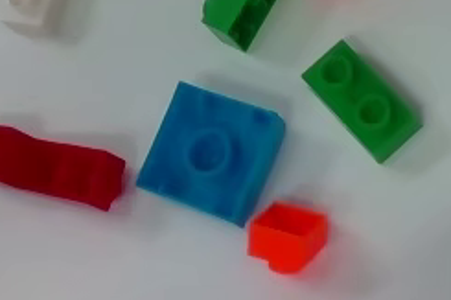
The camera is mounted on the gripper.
> Please work out how wide the blue block near (212,151) is. Use cm. Round it. Leave out the unit.
3
